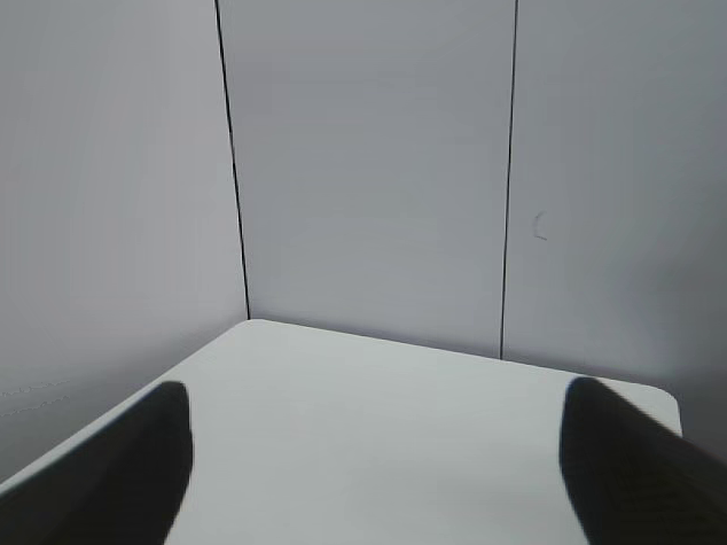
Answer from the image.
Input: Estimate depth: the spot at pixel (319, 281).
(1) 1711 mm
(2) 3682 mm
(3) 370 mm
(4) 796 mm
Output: (4)
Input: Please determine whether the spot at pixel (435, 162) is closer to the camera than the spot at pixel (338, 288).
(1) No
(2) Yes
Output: (2)
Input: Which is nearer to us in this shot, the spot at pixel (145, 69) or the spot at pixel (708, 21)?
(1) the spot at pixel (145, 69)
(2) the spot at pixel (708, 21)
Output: (2)
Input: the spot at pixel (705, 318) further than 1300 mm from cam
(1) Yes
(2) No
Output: (2)
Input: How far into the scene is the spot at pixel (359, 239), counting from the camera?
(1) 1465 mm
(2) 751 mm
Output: (2)
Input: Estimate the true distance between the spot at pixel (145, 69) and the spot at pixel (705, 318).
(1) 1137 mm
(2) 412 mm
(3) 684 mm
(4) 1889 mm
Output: (3)
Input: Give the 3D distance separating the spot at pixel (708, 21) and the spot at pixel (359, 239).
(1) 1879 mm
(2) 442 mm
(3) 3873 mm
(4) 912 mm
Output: (2)
